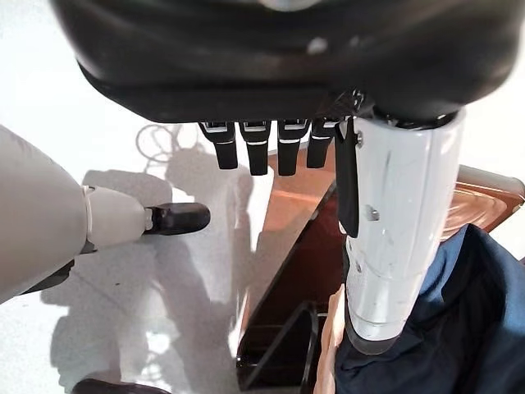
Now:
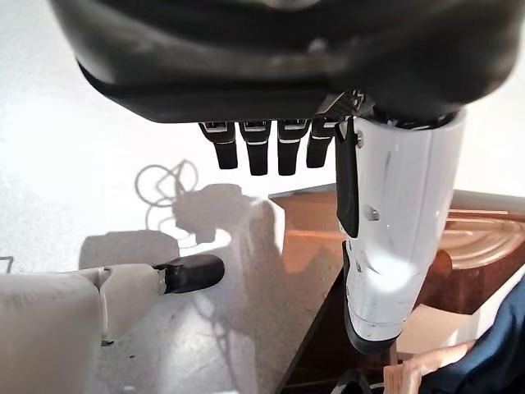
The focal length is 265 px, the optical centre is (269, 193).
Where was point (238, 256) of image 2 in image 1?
[224, 208]
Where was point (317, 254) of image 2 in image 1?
[299, 215]
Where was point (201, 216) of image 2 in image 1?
[192, 166]
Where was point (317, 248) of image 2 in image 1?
[300, 209]
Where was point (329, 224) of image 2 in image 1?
[313, 188]
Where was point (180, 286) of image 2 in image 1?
[166, 228]
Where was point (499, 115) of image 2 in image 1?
[502, 103]
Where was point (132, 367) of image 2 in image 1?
[117, 293]
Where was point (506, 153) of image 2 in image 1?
[500, 143]
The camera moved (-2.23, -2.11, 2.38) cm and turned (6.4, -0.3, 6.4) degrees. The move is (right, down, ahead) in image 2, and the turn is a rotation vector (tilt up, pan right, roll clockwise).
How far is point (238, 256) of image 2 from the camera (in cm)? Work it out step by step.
In image 1: (224, 208)
Lens distortion: small
Without the rotation = (224, 208) rotated by (-6.4, 0.3, -6.4) degrees = (228, 243)
Parallax in y = 243 − 256 = -13 px
Pixels from centre = 243 − 193 = 50 px
Depth = (focal length × move down − pixels from centre × move ahead) ÷ parallax = (265 × (-2.11) − 50 × 2.38) ÷ (-13) = (-559.15 − 119) ÷ (-13) = -678.15 ÷ (-13) = 52.2 cm
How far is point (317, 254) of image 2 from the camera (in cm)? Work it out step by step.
In image 1: (299, 215)
Lens distortion: small
Without the rotation = (299, 215) rotated by (-6.4, 0.3, -6.4) degrees = (305, 242)
Parallax in x = 305 − 317 = -12 px
Pixels from centre = 305 − 269 = 36 px
Depth = (focal length × move right − pixels from centre × move ahead) ÷ parallax = (265 × (-2.23) − 36 × 2.38) ÷ (-12) = (-590.95 − 85.68) ÷ (-12) = -676.63 ÷ (-12) = 56.4 cm
